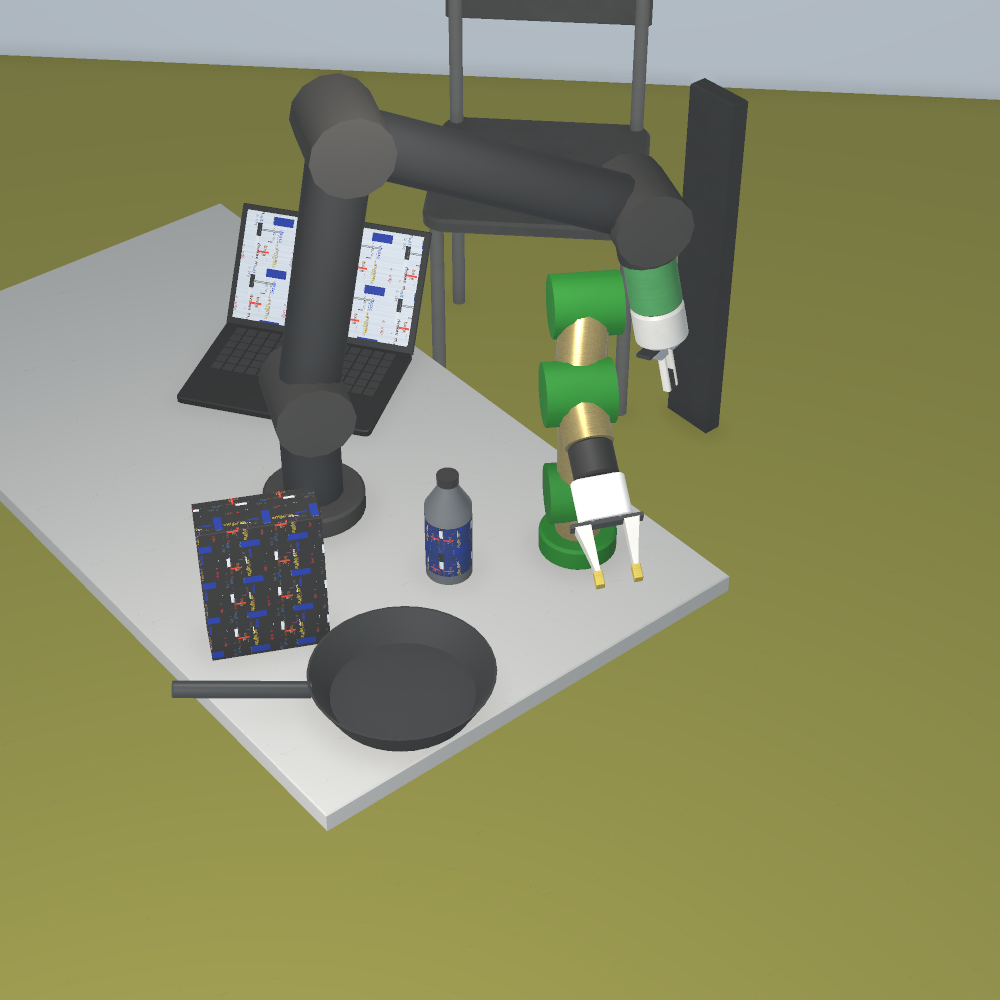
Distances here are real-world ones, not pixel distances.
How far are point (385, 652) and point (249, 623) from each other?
0.592 feet

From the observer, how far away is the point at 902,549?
3864 millimetres

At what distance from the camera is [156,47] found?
5.365 meters

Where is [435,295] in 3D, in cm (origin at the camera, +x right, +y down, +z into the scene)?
(-13.0, -41.3, 403.6)

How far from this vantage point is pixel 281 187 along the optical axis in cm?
489.3

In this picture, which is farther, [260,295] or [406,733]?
[260,295]

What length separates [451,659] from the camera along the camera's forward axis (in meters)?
2.586

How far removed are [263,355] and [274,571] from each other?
656 millimetres

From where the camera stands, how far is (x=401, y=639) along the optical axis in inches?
102.70

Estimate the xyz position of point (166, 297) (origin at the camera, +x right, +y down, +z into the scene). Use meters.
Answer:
(-0.540, -0.328, 3.232)

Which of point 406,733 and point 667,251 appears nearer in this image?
point 406,733

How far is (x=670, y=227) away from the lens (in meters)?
2.664

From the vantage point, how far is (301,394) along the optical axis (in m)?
2.624

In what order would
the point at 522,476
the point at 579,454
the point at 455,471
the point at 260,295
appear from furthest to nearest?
the point at 260,295, the point at 522,476, the point at 455,471, the point at 579,454

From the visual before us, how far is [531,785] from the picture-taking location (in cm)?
339.4

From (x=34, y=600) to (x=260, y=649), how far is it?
1282 mm

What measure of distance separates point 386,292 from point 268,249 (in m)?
0.204

